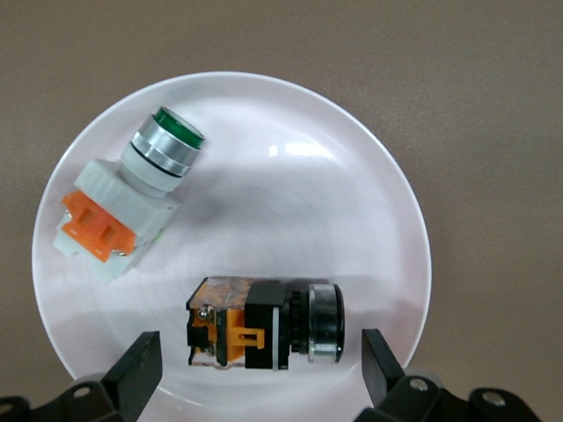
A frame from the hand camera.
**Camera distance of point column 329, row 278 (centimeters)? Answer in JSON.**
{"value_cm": 16.9}

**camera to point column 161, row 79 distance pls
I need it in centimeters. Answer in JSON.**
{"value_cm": 16.1}

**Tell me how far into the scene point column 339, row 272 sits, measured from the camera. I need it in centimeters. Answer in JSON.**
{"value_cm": 16.7}

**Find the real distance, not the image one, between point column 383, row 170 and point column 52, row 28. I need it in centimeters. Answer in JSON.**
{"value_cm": 16.9}

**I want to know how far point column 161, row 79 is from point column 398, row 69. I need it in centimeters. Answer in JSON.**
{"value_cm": 11.1}

